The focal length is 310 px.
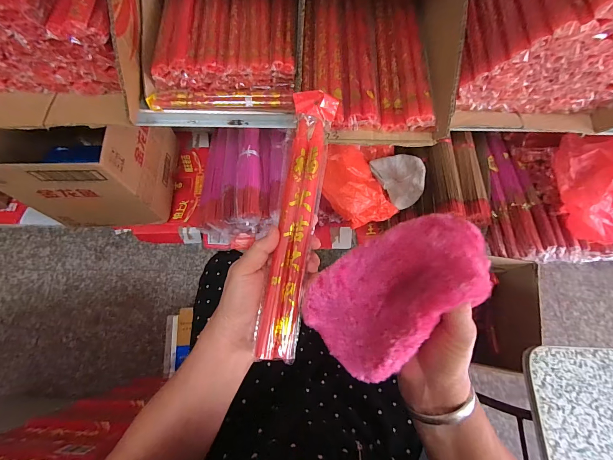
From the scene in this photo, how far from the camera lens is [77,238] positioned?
132.4 centimetres

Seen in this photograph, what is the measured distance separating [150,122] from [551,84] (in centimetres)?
71.7

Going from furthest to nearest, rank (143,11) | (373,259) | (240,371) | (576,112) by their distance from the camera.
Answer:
(576,112) → (143,11) → (240,371) → (373,259)

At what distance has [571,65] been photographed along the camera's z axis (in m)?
0.480

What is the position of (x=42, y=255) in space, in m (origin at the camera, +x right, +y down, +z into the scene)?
(-1.191, 0.116, 1.340)

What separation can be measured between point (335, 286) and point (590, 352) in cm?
57.0

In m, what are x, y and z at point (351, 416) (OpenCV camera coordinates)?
(0.069, 0.288, 0.481)

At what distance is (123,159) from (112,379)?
83.4 centimetres

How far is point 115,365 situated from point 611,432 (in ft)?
4.417

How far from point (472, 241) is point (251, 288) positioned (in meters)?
0.192

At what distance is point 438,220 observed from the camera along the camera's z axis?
23.8 centimetres

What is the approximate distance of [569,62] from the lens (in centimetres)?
47.4

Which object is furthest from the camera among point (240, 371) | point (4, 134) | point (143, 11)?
point (4, 134)

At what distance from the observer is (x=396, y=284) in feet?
0.740

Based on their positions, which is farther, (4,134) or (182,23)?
(4,134)

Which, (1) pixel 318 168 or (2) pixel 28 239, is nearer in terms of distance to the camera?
(1) pixel 318 168

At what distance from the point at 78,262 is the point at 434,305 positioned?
4.986ft

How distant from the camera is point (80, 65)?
1.653 feet

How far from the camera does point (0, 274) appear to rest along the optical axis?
1361 mm

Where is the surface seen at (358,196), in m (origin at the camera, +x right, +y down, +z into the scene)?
(0.144, -0.093, 0.856)

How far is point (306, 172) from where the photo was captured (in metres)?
0.324

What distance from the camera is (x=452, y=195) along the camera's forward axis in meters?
0.867

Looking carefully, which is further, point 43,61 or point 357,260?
point 43,61
